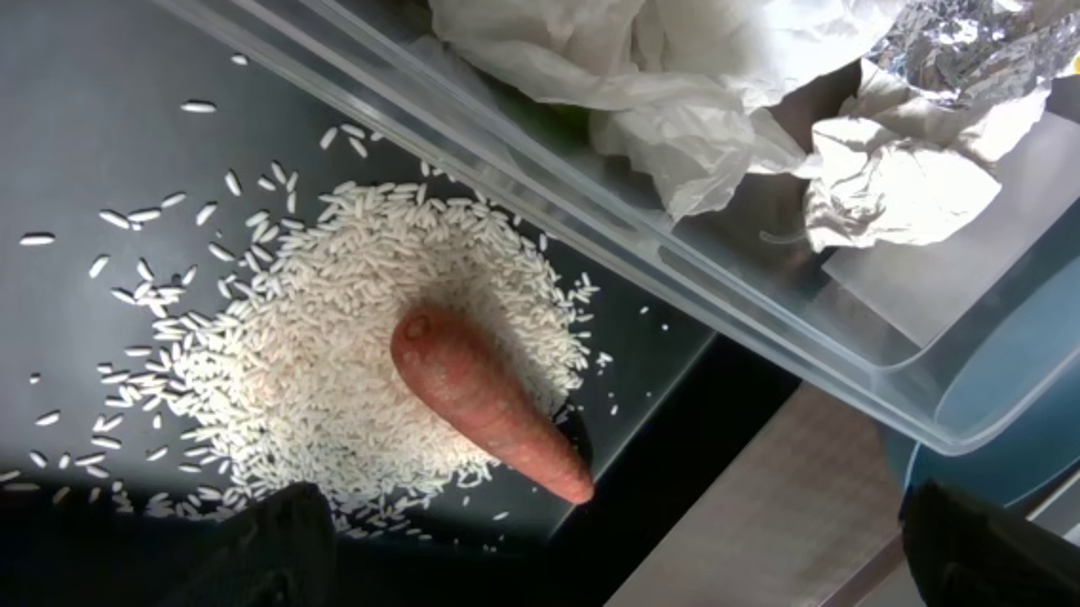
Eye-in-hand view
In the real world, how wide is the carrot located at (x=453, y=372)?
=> About 2.3 cm, judging by the image.
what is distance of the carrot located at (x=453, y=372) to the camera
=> 18.1 cm or so.
